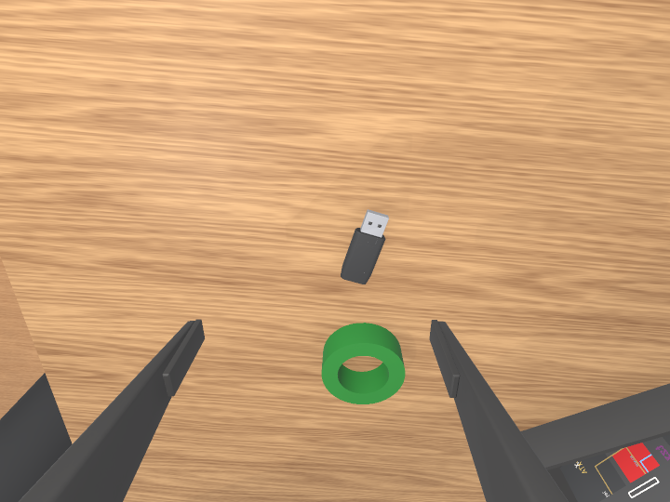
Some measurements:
- Tell me which way, left or right, the TCP should go for the USB stick seen at (365, 248).
- Right
- Tell me which way, left or right, the TCP should go for the tray seen at (600, 431).
- Right
- Tell me which way, left or right, the TCP should go for the roll of tape seen at (368, 380).
- Right
- Tell me which way, left or right, the TCP should go for the surface at (564, 408).
- Right
- Tell me which way, left or right, the TCP should go for the surface at (74, 425).
- Left
- Where does the surface at (328, 419) sit laterally compared with the fingertips, in centimetres?
- 0.2 cm right
- vertical distance from gripper axis to the USB stick seen at (365, 248) (end-effector frame), in centimetres?
- 1.0 cm up
